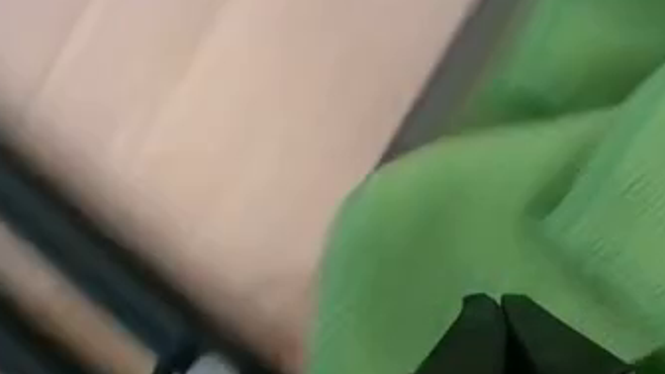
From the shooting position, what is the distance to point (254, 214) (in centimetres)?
24.2

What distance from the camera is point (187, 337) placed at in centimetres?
23.6

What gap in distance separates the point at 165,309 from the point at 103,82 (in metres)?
0.087

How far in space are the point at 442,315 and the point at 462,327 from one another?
71 millimetres

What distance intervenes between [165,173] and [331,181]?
0.065 m

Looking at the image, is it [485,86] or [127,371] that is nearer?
[485,86]

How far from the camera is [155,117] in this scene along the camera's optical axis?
0.820 feet

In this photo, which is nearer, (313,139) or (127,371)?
(313,139)

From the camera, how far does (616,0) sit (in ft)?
0.525

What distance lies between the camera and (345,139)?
0.745ft

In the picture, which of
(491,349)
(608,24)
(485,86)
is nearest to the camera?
(491,349)

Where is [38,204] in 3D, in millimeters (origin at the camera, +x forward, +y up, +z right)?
(256, -7, -107)

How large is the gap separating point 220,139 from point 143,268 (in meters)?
0.060

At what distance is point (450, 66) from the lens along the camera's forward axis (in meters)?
0.213

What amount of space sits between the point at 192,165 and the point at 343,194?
0.058m

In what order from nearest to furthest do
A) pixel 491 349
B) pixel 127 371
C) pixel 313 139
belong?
pixel 491 349 → pixel 313 139 → pixel 127 371

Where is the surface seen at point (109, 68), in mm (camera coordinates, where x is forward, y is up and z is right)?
(253, 43, -80)

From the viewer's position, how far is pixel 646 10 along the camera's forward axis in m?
0.159

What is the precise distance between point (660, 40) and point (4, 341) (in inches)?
9.90

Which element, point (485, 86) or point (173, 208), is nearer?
point (485, 86)

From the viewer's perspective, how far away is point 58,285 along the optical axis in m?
0.258

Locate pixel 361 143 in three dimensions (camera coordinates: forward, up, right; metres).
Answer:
(0.225, 0.015, 0.011)

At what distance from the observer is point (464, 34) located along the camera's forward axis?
0.689ft
